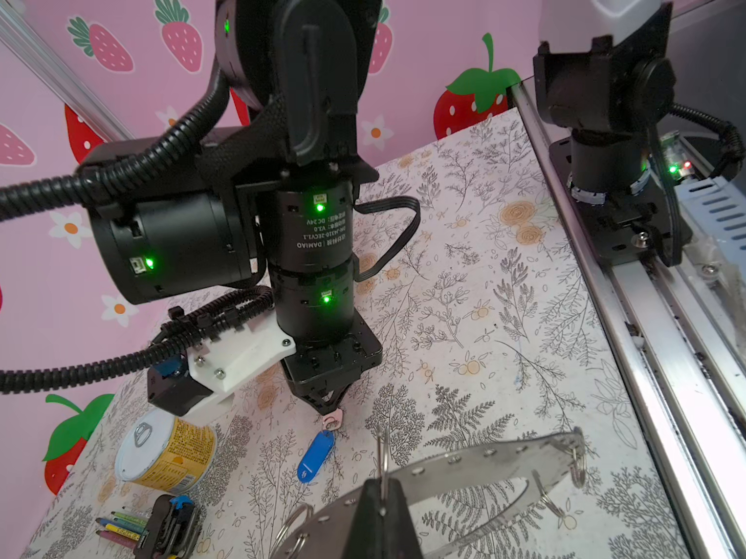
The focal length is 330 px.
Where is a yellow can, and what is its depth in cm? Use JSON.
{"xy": [164, 457], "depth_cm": 33.2}
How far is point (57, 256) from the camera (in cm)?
55.2
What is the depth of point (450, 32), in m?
0.51
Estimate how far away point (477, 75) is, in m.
0.55
